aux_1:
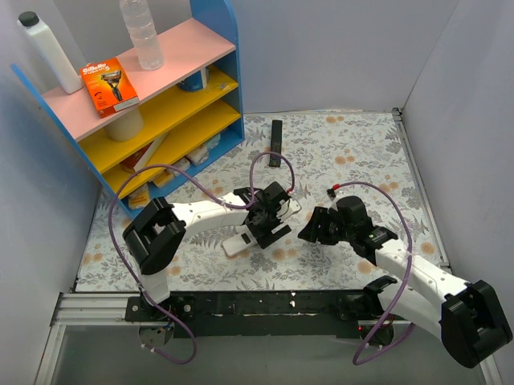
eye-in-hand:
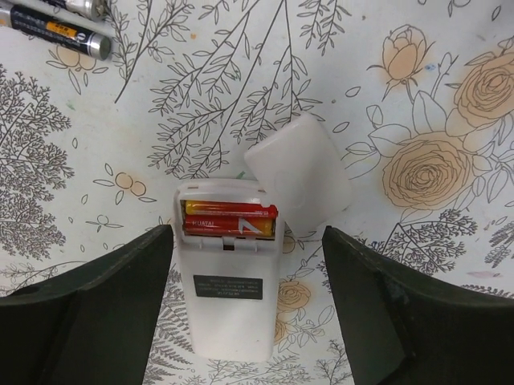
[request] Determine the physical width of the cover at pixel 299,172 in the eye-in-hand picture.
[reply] Roughly 0.036 m.
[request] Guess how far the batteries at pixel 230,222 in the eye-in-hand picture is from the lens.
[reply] Depth: 0.152 m.
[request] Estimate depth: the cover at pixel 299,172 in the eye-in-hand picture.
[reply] It's roughly 0.142 m from the lens.
